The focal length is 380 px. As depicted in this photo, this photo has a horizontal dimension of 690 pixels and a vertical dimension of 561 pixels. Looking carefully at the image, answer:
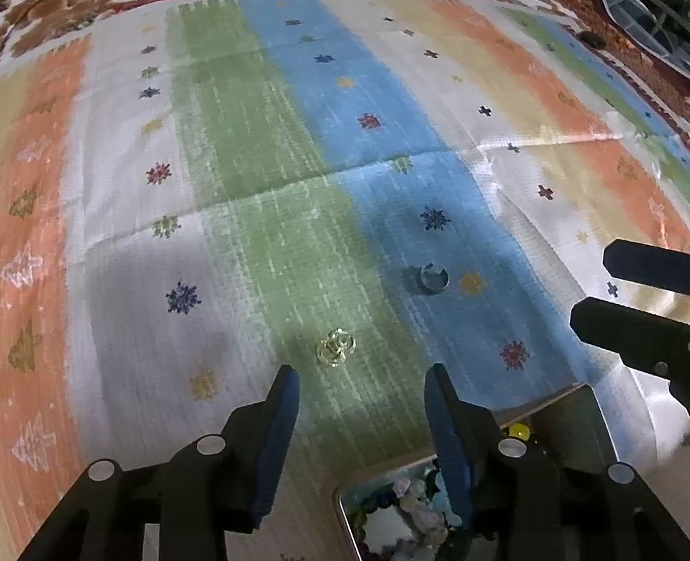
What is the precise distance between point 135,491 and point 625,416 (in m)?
0.307

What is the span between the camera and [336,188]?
0.284m

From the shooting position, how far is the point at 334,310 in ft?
0.792

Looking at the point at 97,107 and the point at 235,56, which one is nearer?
the point at 97,107

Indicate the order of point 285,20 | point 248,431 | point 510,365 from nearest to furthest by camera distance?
point 248,431 < point 510,365 < point 285,20

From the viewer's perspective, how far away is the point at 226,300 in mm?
232

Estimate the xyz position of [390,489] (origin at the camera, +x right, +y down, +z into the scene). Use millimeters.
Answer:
(23, 112, 180)

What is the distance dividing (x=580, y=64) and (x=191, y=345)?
0.767 meters

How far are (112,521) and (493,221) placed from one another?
0.309 m

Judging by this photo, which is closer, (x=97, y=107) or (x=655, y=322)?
(x=655, y=322)

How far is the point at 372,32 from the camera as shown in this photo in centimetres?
41.7

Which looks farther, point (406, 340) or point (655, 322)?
point (406, 340)

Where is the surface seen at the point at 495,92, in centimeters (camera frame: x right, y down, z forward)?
(18.0, -22.8, 39.2)

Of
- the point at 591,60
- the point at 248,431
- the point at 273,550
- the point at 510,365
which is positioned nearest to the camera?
the point at 248,431

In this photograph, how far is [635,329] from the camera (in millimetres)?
95

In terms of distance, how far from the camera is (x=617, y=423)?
21.5 cm

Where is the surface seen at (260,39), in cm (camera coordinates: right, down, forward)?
(-10.3, -28.6, 37.8)

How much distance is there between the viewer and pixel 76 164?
26.2 centimetres

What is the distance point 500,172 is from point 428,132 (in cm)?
7.7

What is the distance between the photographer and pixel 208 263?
0.241 metres

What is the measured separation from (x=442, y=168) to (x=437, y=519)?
268 millimetres

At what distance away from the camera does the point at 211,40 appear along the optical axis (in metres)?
0.368

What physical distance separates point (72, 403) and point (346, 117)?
12.35 inches
